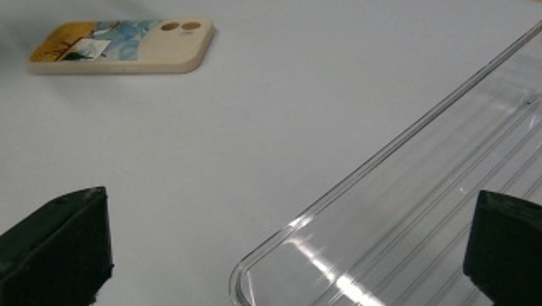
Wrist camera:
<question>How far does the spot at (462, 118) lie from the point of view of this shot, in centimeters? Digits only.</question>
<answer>24.2</answer>
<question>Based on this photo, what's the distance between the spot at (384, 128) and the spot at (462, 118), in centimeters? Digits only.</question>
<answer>4.9</answer>
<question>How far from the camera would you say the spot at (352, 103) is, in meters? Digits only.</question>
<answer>0.261</answer>
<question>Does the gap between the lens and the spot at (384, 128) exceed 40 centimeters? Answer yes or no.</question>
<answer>No.</answer>
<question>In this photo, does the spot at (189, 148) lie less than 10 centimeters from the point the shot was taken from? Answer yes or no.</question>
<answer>No.</answer>
